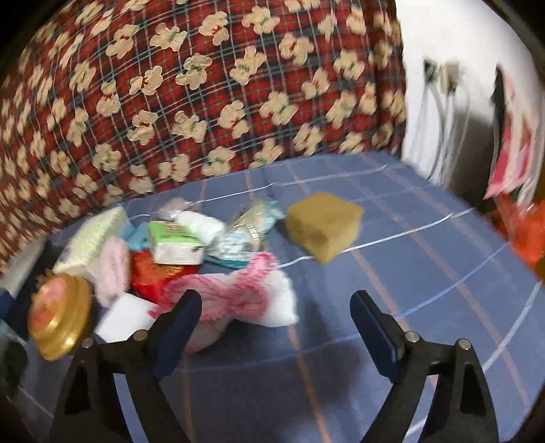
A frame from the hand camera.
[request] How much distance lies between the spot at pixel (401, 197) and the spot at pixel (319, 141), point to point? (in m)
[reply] 0.236 m
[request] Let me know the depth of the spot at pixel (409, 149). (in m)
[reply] 0.496 m
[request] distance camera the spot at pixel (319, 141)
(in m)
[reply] 0.438 m
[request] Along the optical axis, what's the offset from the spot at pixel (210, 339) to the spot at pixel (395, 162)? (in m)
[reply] 0.263 m
